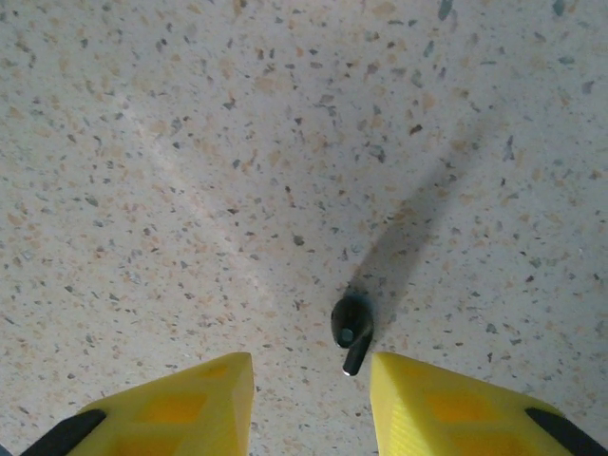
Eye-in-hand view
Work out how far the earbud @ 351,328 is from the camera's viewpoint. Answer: 11.5 cm
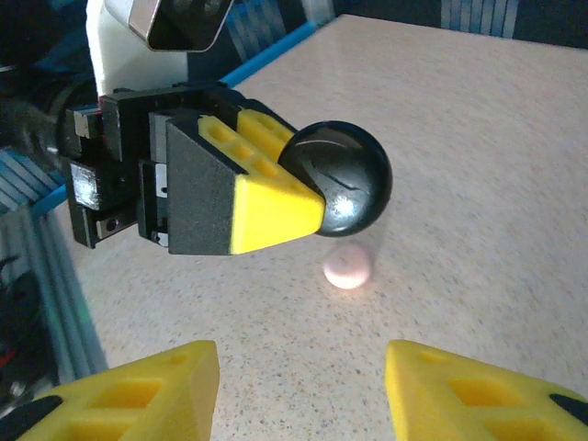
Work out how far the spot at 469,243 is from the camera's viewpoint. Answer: 34.9 cm
